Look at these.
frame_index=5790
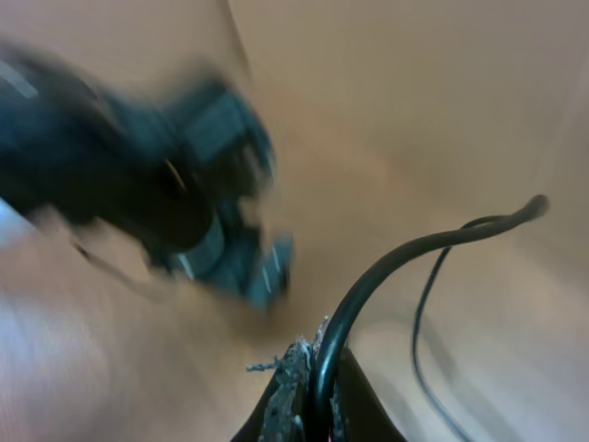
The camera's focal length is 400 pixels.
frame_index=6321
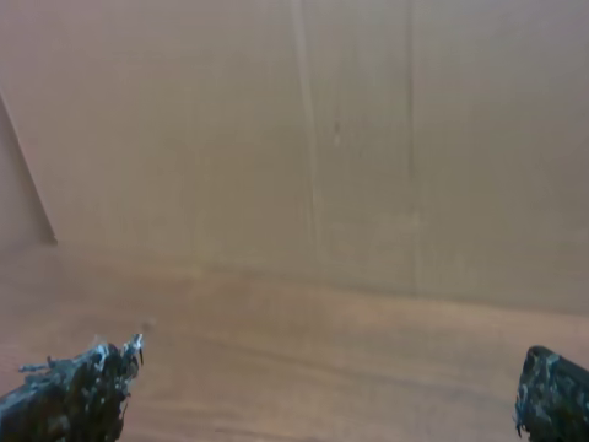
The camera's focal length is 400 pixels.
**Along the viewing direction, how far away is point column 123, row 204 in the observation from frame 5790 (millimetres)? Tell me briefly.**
253mm, roughly.

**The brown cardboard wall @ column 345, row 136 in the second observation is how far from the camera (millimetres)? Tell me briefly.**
Close to 524mm.

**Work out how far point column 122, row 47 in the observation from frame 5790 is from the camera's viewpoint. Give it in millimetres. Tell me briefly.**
Its depth is about 818mm.

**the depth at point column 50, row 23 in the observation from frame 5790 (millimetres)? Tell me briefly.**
About 733mm.

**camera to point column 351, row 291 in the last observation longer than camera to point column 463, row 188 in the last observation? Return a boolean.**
True

